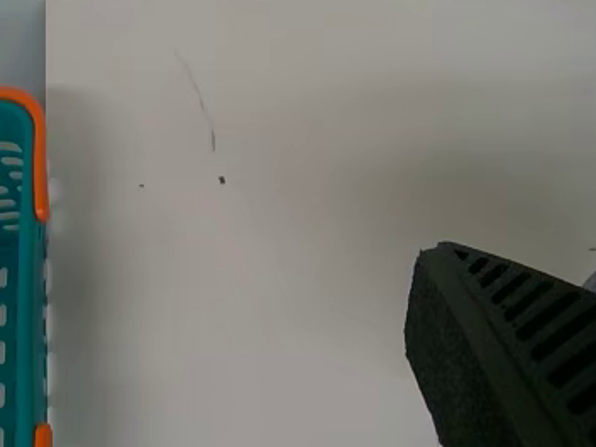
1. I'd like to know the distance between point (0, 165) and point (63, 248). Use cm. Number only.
11.2
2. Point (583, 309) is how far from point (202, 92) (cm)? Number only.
44.0
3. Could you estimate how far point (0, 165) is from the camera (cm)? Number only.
50.0
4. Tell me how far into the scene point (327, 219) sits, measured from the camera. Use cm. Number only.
45.7
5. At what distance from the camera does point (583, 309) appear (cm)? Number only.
9.5
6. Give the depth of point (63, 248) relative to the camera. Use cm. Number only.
44.3
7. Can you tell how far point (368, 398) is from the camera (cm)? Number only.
40.2
